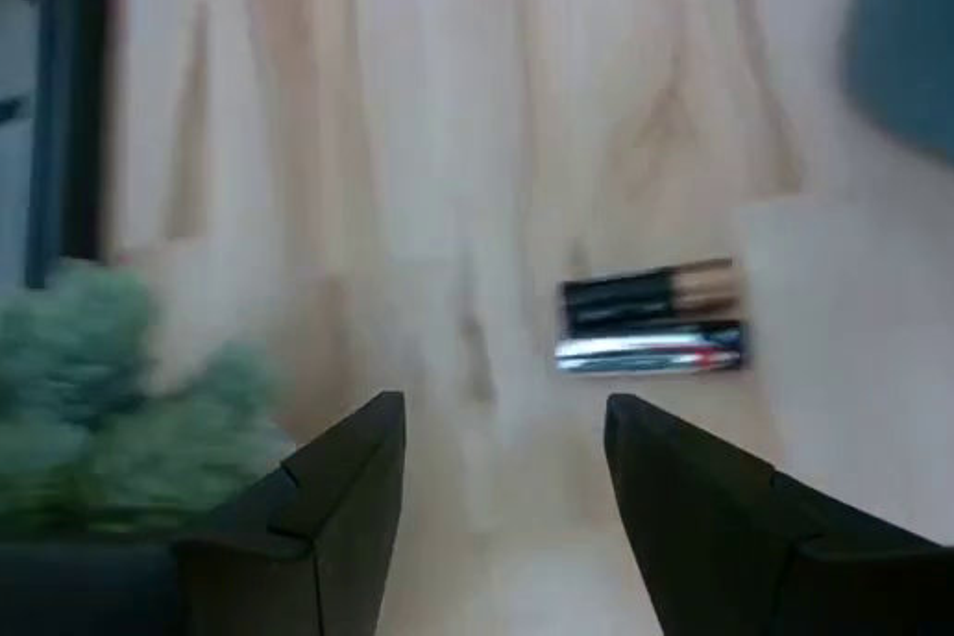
Q: you're the gripper. is the potted plant at (0, 396) less than 8 centimetres from your fingertips?
A: no
